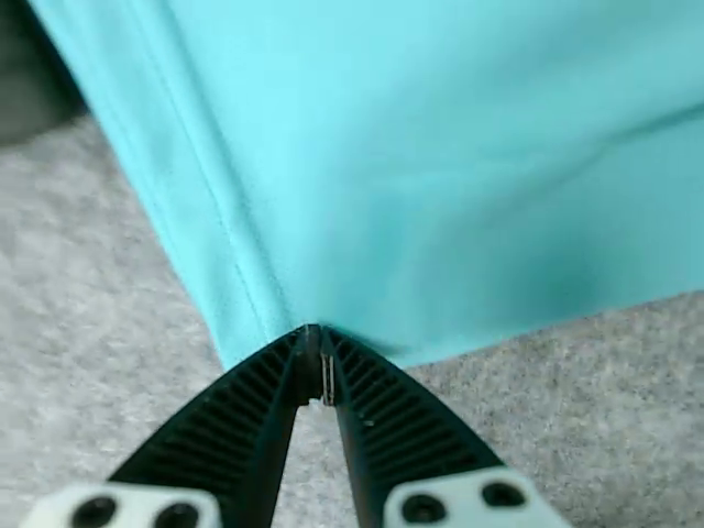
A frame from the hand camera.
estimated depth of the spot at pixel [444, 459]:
8.4 cm
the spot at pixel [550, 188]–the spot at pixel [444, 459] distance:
7.5 cm
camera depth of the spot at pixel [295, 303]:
13.9 cm
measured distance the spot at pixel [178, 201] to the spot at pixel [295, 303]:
4.1 cm
